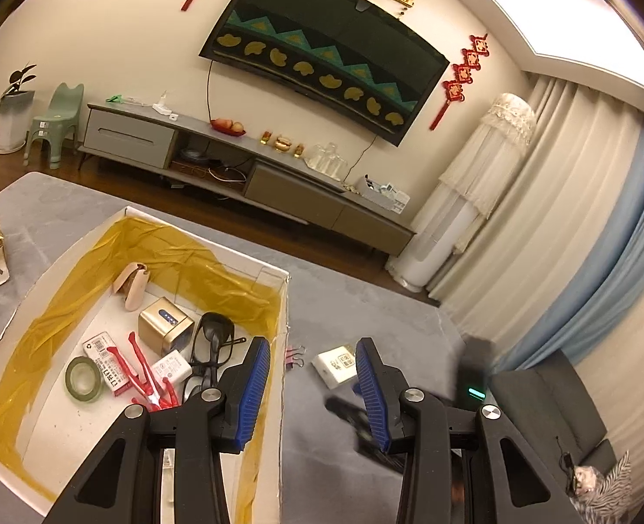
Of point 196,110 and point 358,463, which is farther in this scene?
point 196,110

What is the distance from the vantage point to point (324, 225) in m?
1.638

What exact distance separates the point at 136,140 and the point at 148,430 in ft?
5.166

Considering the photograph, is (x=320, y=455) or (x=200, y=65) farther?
(x=200, y=65)

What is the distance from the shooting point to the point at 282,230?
1701mm

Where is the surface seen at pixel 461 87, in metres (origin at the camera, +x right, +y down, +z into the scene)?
(1.095, -1.368, 1.537)

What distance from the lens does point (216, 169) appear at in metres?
1.433

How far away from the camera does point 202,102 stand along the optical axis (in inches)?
52.47

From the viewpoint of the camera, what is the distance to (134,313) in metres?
0.275

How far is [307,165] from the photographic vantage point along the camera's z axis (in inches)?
63.04

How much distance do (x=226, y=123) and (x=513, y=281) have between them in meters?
2.103

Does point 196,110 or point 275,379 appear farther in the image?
point 196,110

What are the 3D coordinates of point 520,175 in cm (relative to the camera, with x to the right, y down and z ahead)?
(148.5, -66.0, 150.9)

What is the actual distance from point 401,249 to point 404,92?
3.654 ft

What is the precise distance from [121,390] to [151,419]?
8.29 inches

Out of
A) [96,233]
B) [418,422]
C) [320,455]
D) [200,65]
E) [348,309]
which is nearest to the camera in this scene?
[418,422]

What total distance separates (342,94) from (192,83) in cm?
93.8

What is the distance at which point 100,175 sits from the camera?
1.160m

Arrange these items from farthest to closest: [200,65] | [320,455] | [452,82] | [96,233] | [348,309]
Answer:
[452,82] → [200,65] → [348,309] → [320,455] → [96,233]

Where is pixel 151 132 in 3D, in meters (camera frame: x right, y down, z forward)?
(-0.893, -0.705, 1.086)

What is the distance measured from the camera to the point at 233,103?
139.2 cm

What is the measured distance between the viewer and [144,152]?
113.4 centimetres

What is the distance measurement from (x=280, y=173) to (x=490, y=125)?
1.496m
